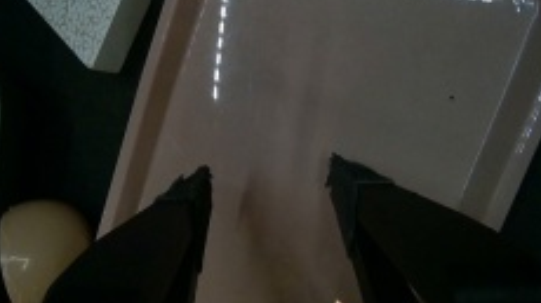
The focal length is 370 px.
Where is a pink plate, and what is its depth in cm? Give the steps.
Position in the image: (349, 95)
Edge pixels: (143, 80), (514, 194)
Size in the image = sqrt((514 - 143)**2 + (194 - 80)**2) = 388 px
Actual size ~ 14.9 cm
Distance from the camera = focal length * actual size / size in the image = 370 * 14.9 / 388 = 14.2 cm
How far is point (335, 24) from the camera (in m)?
0.149
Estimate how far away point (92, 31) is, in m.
0.163
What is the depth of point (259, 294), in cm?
16.1
